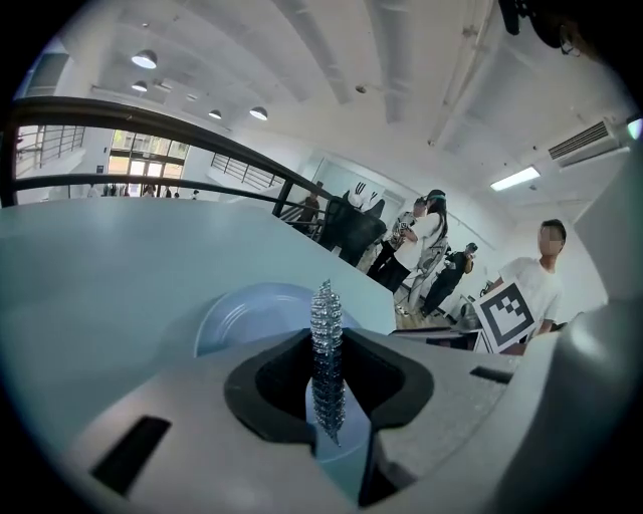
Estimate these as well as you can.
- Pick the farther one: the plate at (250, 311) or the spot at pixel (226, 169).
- the spot at pixel (226, 169)
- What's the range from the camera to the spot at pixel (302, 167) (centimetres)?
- 441.8 centimetres
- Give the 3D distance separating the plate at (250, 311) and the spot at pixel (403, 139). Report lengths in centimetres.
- 464.7 centimetres
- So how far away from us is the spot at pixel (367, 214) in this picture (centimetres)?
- 114.9 centimetres
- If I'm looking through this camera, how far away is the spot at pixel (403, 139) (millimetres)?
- 2995 millimetres
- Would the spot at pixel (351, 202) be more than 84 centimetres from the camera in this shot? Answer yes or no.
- yes
